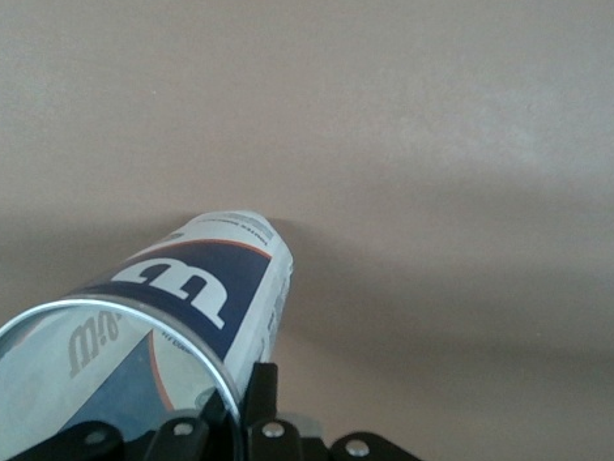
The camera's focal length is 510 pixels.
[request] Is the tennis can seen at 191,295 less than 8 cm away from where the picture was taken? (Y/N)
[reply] N.
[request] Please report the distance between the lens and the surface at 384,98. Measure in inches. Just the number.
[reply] 13.9
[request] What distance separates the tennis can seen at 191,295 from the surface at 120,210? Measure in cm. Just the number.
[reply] 20.8
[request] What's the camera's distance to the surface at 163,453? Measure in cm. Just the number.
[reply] 10.7
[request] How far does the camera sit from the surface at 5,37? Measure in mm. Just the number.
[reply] 325
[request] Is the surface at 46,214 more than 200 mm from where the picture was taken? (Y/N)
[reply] Y.
